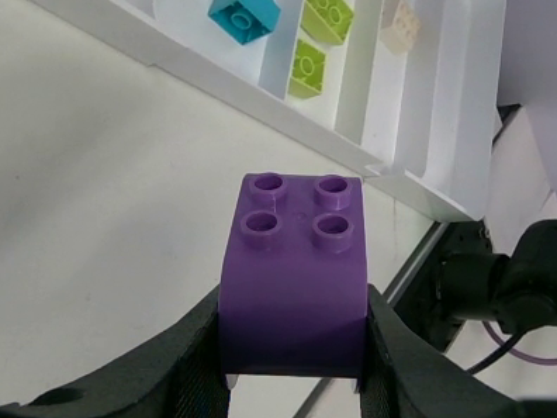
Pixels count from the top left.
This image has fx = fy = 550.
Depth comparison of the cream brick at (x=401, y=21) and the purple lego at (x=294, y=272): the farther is the cream brick.
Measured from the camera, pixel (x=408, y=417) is 6cm away.
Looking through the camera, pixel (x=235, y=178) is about 37cm away.
